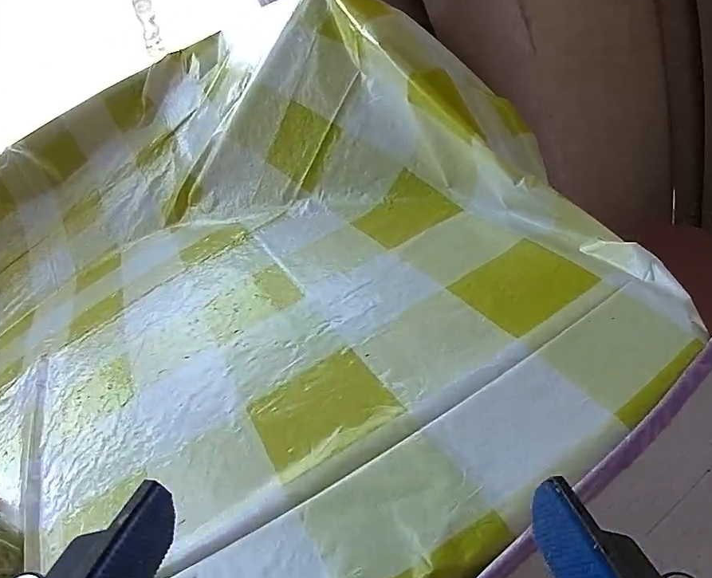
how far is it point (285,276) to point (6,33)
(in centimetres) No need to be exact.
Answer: 54 cm
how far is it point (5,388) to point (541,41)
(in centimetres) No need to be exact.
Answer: 66 cm
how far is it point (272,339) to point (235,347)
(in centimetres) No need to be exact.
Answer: 2 cm
